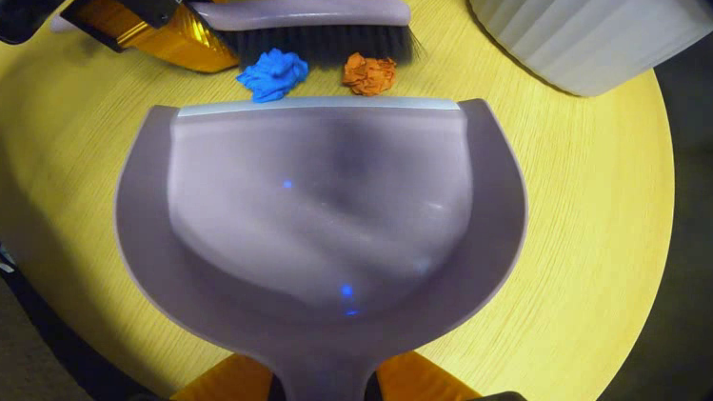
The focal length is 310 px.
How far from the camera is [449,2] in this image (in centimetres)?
24.2

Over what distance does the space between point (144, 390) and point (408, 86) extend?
32.9 cm

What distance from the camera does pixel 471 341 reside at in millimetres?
176

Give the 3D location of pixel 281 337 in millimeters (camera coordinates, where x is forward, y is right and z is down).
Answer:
(123, -33, 71)

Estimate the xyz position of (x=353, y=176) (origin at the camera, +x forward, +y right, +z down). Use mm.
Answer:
(172, -1, -15)

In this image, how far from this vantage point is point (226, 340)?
4.15 inches

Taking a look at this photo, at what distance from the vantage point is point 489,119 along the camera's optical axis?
0.523ft

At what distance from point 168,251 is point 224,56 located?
14.7 cm

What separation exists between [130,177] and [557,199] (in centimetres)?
28.9

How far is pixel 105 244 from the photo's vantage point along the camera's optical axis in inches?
6.37

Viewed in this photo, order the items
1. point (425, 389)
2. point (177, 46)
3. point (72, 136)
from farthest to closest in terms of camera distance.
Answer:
point (72, 136) > point (177, 46) > point (425, 389)

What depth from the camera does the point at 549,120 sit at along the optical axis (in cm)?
22.0

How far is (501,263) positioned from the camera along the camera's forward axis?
12.8 centimetres

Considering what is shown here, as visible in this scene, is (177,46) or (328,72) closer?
(177,46)

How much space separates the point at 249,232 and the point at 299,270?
0.036 metres

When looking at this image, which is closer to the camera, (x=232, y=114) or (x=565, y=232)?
(x=232, y=114)

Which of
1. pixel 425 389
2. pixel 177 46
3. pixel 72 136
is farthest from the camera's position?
pixel 72 136

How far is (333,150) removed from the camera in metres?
0.172

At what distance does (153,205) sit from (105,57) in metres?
0.220

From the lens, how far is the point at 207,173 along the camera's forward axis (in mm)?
162

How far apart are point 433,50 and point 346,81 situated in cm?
9.2

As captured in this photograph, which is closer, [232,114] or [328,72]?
[232,114]

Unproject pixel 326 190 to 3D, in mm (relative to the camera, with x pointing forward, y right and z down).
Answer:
(169, -16, -7)
